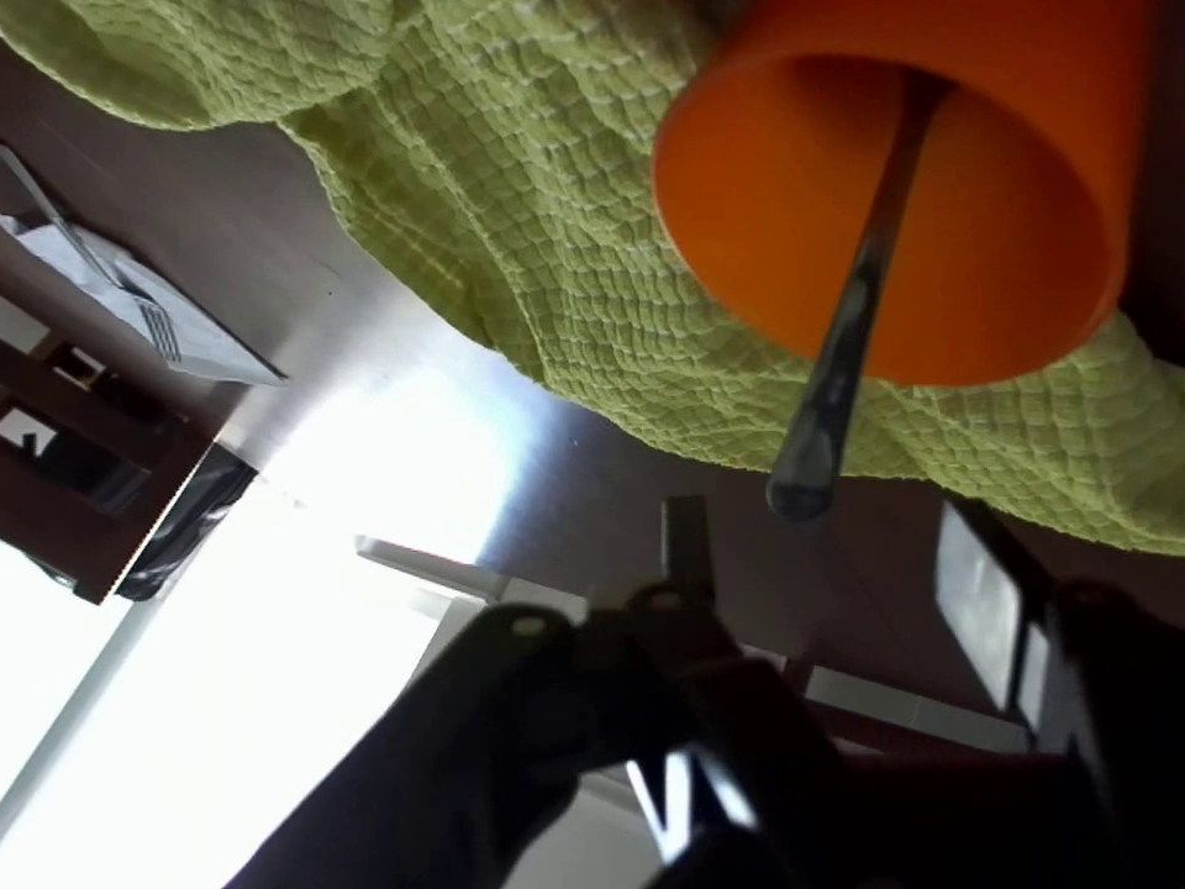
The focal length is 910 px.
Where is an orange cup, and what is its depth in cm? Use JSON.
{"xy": [780, 125], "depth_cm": 18.6}
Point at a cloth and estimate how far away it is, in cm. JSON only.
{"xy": [467, 109], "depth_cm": 28.9}
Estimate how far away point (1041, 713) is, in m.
0.127
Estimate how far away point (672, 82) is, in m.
0.197
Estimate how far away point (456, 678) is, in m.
0.107
